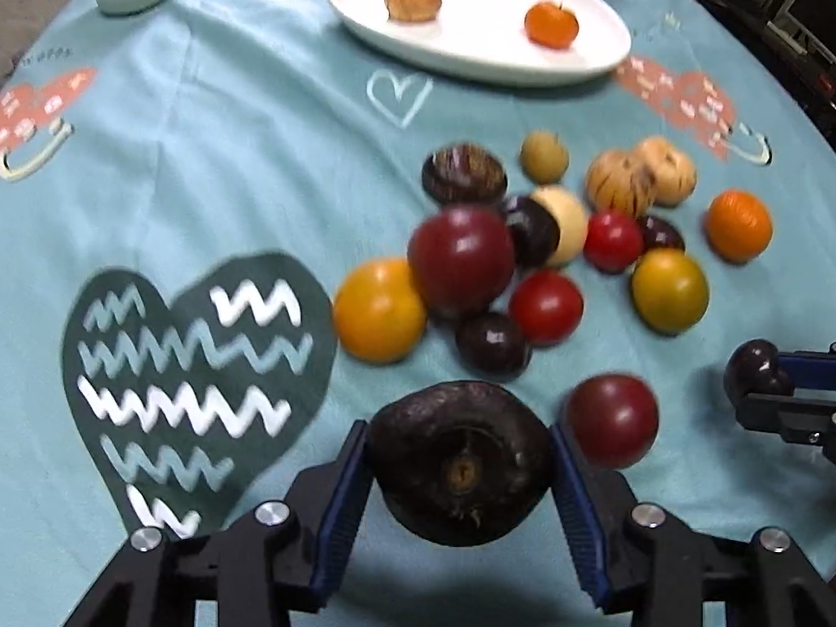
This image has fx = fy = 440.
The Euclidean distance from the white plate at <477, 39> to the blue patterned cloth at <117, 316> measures 12.1 inches.
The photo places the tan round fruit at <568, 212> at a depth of 7.9 inches.
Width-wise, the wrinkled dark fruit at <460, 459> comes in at 1.8 inches.
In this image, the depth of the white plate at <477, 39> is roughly 11.7 inches.
